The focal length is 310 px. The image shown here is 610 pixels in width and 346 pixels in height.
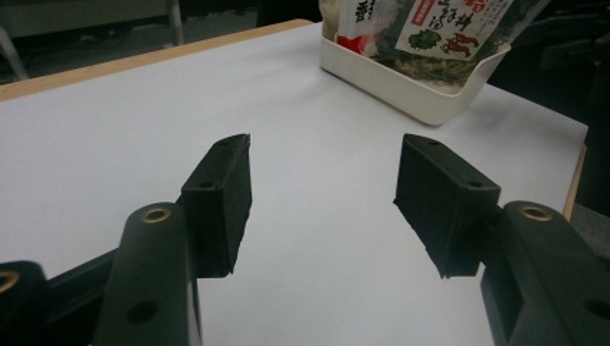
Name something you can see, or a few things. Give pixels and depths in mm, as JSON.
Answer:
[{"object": "tray", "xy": [402, 82], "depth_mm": 399}]

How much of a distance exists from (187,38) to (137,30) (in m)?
0.328

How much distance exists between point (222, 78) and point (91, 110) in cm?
16.2

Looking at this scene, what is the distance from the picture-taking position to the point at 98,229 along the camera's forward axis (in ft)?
0.774

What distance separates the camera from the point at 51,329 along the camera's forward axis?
0.059 metres

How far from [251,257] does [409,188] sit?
16.5cm

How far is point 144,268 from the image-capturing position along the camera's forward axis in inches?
2.32

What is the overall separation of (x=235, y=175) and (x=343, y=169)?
24.3 cm

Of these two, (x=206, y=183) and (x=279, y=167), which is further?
(x=279, y=167)

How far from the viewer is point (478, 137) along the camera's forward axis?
16.15 inches

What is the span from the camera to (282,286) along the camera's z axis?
22.4 cm

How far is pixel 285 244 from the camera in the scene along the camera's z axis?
25.0cm

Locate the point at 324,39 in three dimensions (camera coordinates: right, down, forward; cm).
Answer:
(2.8, -19.3, 45.1)

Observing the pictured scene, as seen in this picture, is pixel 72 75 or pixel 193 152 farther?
pixel 72 75

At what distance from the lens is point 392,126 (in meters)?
0.401

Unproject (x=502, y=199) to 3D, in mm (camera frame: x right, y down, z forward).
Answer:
(208, 28, 327)

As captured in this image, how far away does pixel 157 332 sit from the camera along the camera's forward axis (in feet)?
0.155

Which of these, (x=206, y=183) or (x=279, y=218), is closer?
(x=206, y=183)
